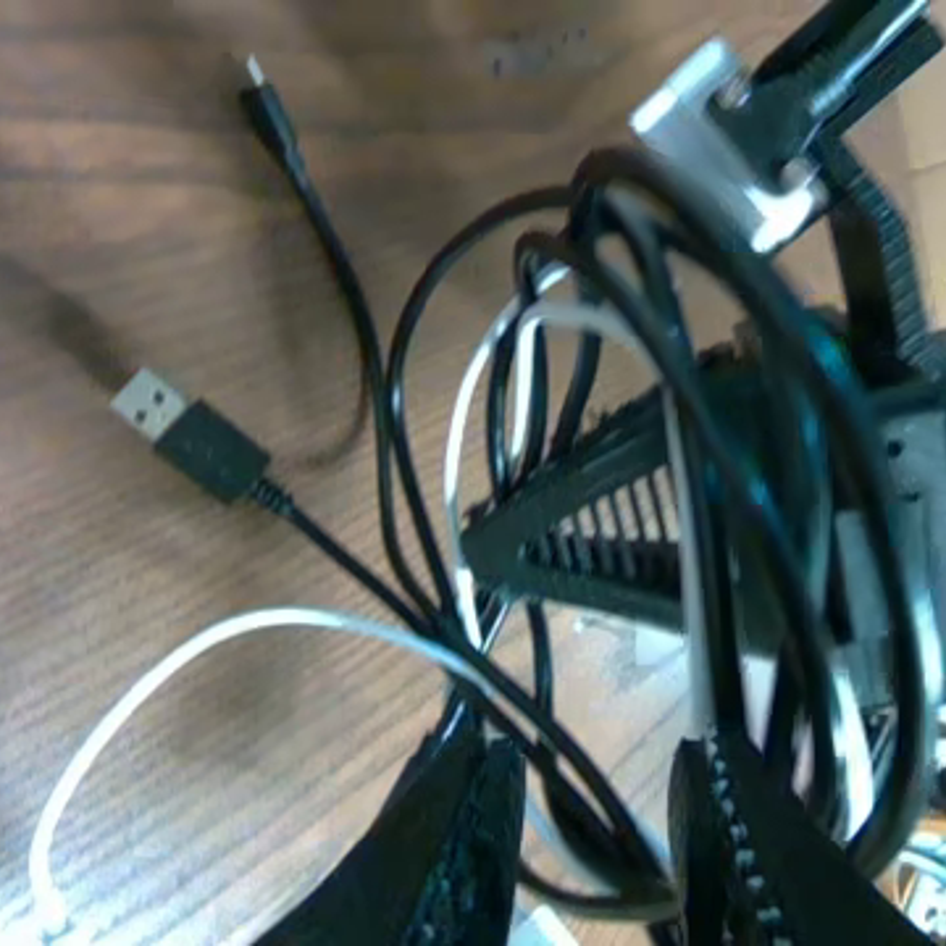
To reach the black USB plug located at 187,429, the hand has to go left.
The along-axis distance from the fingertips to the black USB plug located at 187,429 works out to 5 in.
